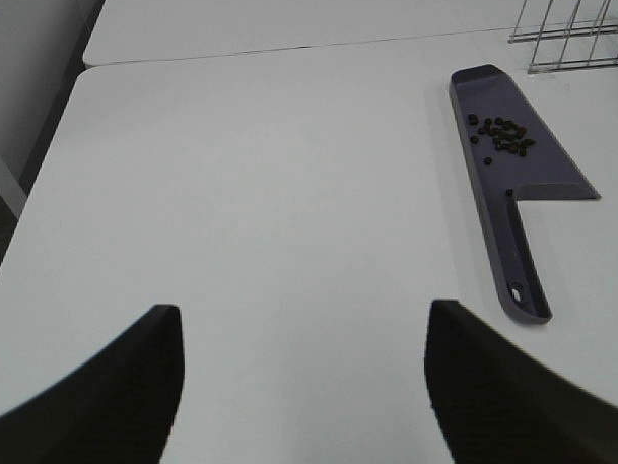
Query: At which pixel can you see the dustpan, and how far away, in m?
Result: (x=506, y=189), 0.481m
